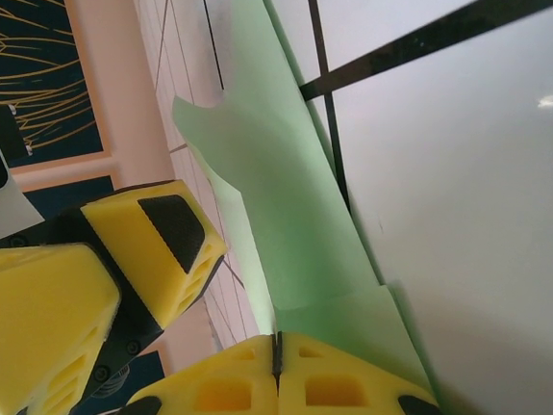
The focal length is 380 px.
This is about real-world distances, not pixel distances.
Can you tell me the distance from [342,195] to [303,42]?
0.04 m

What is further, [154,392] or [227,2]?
[227,2]

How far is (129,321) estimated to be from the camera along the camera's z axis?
0.16 meters

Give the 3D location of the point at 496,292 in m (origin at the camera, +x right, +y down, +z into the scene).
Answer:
(0.030, 0.011, 0.051)

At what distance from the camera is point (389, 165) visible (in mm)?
68

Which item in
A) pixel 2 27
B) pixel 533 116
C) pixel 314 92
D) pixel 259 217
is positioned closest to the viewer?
pixel 533 116

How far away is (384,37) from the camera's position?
61 millimetres

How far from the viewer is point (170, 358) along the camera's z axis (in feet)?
2.44

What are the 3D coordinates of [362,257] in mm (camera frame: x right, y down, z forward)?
(18, 11, 81)

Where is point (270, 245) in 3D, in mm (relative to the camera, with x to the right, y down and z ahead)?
(-2, 10, 105)

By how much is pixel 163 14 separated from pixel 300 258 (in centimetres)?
28.6

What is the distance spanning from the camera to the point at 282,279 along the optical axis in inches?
3.98

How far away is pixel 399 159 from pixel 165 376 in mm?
798

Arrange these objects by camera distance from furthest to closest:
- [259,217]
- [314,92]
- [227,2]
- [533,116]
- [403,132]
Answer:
[227,2] > [259,217] > [314,92] > [403,132] > [533,116]

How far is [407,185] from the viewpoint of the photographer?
0.210ft

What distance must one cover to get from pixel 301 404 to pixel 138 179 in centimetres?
67.0

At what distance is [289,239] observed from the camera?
9.9 cm

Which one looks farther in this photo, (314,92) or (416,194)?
(314,92)

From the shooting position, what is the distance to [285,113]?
9.8cm

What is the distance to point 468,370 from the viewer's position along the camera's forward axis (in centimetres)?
6.0

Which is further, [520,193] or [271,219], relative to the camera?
[271,219]

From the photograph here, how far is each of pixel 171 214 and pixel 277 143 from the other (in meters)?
0.04

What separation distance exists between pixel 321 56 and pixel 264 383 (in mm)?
66
